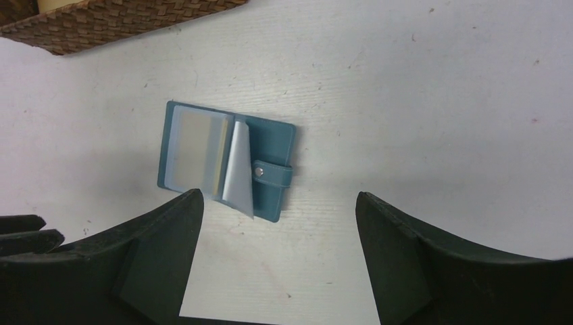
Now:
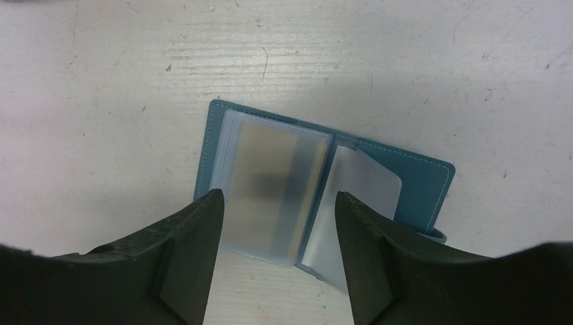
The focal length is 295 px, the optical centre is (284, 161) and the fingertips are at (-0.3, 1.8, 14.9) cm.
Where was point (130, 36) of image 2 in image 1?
[126, 70]
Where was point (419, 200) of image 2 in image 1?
[280, 147]
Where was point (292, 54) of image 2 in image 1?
[210, 72]
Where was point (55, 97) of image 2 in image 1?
[86, 107]
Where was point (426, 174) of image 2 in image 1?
[282, 131]
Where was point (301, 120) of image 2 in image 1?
[216, 109]
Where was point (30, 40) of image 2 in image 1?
[75, 77]
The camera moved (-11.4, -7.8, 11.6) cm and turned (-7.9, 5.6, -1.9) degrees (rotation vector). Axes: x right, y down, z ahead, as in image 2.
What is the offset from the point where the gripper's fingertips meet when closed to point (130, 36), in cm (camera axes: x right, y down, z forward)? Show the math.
In image 1: (126, 70)
Lens distortion: small
Corrected for the turn = (126, 70) rotated by (7.9, -5.6, 1.9) degrees = (80, 9)
Shift in x = 80 - 130 = -50 px
Pixels from centre = 80 - 284 = -204 px
Depth = (focal length · move right - pixels from centre · move ahead) / shift = (295 · (-11.4) - (-204) · 11.6) / (-50) = (-3363 - (-2366.4)) / (-50) = -996.6 / (-50) = 19.9 cm
Right of the camera ≈ -10.6 cm
Down from the camera ≈ -8.5 cm
From the fingertips = (right, down, depth) - fingertips = (-10.6, -8.5, 19.9) - (-0.3, 1.8, 14.9) = (-10.3, -10.3, 5.0) cm
Between the fingers? no
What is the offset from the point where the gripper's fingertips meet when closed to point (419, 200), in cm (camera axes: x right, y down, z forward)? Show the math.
In image 1: (280, 147)
Lens distortion: small
Corrected for the turn = (280, 147) rotated by (7.9, -5.6, 1.9) degrees = (252, 105)
Shift in x = 252 - 419 = -167 px
Pixels from centre = 252 - 284 = -32 px
Depth = (focal length · move right - pixels from centre · move ahead) / shift = (295 · (-11.4) - (-32) · 11.6) / (-167) = (-3363 - (-371.2)) / (-167) = -2991.8 / (-167) = 17.9 cm
Right of the camera = (x - centre x) · depth / focal length = (419 - 284) · 17.9 / 295 = 8.2 cm
Down from the camera = (y - centre y) · depth / focal length = (200 - 161) · 17.9 / 295 = 2.4 cm
From the fingertips = (right, down, depth) - fingertips = (8.2, 2.4, 17.9) - (-0.3, 1.8, 14.9) = (8.5, 0.6, 3.0) cm
Between the fingers? no
